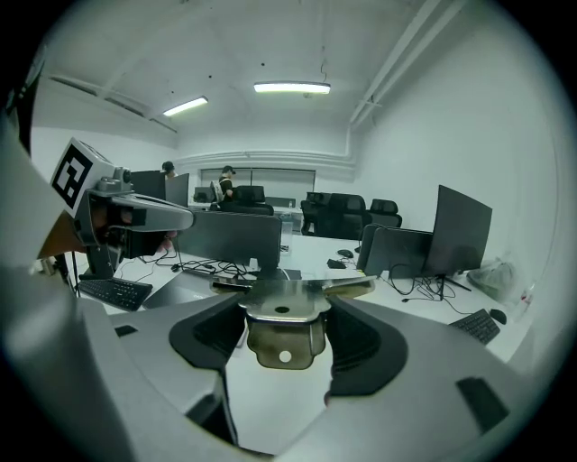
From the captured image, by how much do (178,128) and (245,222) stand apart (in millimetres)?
5488

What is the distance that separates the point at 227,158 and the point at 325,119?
9.058 ft

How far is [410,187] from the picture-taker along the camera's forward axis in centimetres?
139.6

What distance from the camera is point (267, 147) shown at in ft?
10.36

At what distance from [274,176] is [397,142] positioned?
9.751 feet

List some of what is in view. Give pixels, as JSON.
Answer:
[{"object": "metal clip", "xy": [283, 310]}]

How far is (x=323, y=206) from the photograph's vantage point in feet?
7.25

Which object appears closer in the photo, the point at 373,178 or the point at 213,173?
the point at 373,178

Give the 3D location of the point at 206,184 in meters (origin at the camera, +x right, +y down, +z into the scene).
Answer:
(-2.765, -1.420, 3.900)

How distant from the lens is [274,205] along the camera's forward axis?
3.55 meters

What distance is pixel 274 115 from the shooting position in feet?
9.46

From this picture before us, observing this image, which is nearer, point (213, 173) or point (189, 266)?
point (189, 266)

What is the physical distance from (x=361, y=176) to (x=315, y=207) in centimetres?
167.6

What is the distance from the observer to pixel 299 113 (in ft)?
9.19

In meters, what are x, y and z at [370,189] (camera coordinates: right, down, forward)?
(1.619, -0.776, 2.480)

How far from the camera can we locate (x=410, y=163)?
1.35 metres

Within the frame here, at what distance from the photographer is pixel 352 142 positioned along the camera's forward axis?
297.9cm
